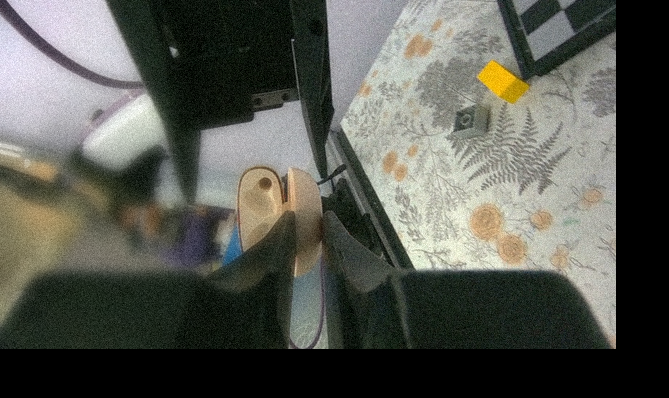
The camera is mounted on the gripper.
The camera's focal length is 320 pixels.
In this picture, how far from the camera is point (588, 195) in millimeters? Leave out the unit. 262
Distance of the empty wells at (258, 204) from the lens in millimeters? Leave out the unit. 156
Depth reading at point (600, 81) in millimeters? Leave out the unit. 278
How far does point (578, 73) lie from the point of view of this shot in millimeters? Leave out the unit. 296
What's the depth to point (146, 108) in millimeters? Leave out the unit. 342
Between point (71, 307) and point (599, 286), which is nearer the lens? point (71, 307)
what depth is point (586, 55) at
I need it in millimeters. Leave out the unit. 294
